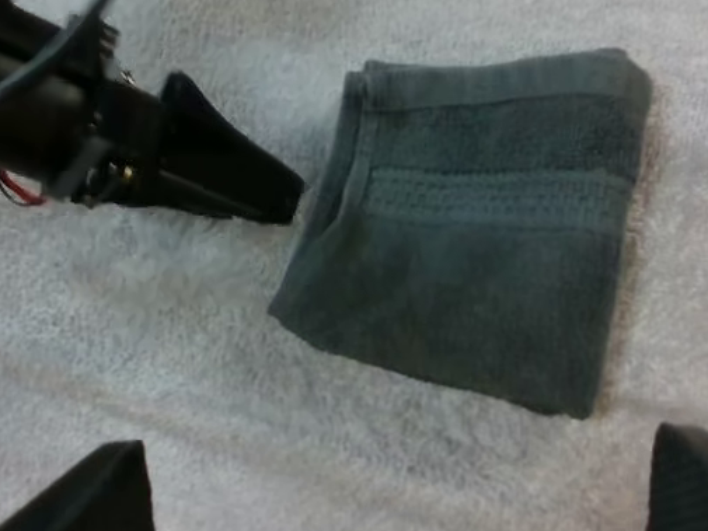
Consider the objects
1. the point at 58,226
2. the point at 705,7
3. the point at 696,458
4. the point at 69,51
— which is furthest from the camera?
the point at 58,226

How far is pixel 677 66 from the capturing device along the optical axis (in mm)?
380

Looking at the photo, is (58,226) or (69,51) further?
(58,226)

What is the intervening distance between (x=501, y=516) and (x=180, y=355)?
0.171 meters

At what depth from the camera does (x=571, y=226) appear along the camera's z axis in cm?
34.6

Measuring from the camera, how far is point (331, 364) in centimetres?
38.8

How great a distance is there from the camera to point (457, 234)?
36.0 cm

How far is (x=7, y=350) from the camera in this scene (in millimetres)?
448

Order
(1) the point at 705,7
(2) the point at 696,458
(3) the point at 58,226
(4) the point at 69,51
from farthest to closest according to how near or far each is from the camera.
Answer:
1. (3) the point at 58,226
2. (1) the point at 705,7
3. (4) the point at 69,51
4. (2) the point at 696,458

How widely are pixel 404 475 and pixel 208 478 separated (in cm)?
9.3

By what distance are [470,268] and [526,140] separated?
6.0cm

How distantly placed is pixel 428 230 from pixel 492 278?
0.039m

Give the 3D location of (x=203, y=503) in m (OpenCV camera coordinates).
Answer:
(-0.068, 0.109, 0.386)

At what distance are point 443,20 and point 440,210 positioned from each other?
0.112 meters

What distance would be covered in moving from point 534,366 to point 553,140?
9.4 cm

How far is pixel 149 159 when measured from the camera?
1.058ft

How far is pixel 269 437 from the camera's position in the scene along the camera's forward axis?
38.6 cm

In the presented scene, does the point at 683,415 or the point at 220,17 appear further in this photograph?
the point at 220,17

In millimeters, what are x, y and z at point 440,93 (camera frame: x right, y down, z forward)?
(39, -77, 385)

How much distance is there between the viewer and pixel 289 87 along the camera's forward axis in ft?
1.459

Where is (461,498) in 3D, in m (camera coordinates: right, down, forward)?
(0.045, 0.096, 0.350)

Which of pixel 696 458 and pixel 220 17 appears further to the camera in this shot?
pixel 220 17

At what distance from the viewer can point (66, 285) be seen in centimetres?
45.0
